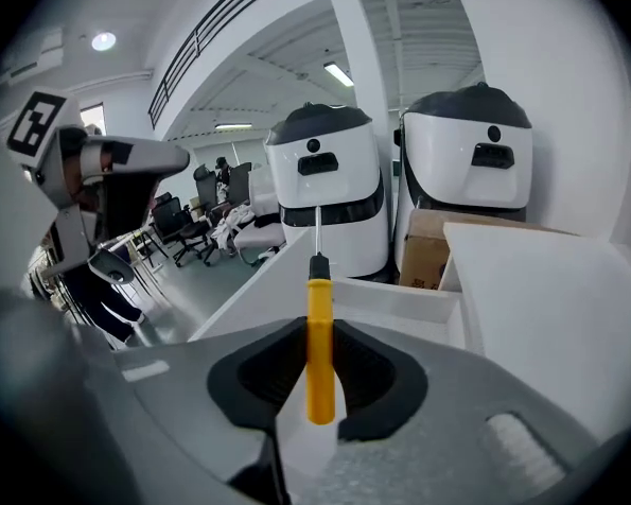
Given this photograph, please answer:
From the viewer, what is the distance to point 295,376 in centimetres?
9.1

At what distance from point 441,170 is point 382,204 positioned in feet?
0.989

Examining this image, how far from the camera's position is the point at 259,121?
381.8 cm

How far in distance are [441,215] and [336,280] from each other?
1.083 feet

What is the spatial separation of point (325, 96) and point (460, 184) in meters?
4.459

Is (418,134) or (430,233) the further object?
(418,134)

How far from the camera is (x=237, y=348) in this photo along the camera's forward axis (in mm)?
66

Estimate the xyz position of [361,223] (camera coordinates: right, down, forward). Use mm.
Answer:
(199, -127, 677)

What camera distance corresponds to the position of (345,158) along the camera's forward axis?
0.550 meters

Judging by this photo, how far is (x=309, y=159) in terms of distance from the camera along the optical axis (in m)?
0.574

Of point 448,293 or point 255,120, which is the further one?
point 255,120

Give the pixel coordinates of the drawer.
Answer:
(400, 294)

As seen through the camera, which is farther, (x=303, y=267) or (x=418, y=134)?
(x=418, y=134)

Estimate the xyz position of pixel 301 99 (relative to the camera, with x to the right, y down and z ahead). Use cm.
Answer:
(-37.4, -372.6, 296.9)

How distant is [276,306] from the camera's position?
253 mm

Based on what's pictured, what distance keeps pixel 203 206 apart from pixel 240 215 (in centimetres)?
56.8

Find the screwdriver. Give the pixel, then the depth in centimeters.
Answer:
[318,315], 10.4 centimeters

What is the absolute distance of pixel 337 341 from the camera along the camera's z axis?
0.096 m

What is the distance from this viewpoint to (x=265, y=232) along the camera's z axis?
113.9 cm
